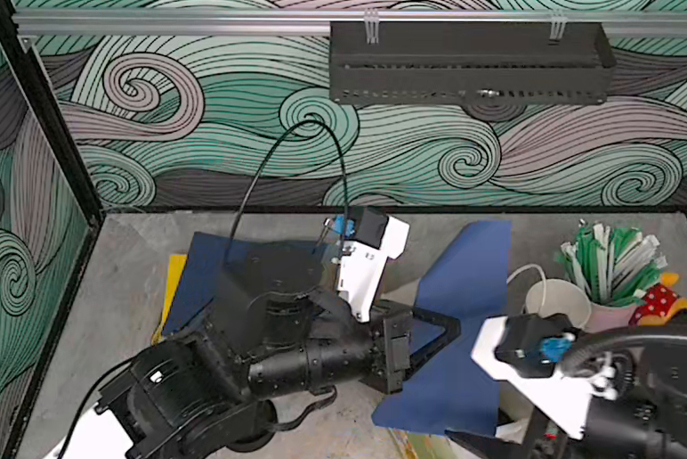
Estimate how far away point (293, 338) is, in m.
0.461
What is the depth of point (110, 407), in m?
0.436
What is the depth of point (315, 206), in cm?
126.7
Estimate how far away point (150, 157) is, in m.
1.180
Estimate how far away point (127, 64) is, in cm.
104.2
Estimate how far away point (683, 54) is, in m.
1.026
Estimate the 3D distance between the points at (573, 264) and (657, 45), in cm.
39.8
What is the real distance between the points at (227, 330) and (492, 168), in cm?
87.4
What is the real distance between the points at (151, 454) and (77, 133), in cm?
90.8
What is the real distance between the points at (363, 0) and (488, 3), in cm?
18.8
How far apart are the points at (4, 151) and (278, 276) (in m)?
0.775
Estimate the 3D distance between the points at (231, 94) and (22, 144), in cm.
34.3
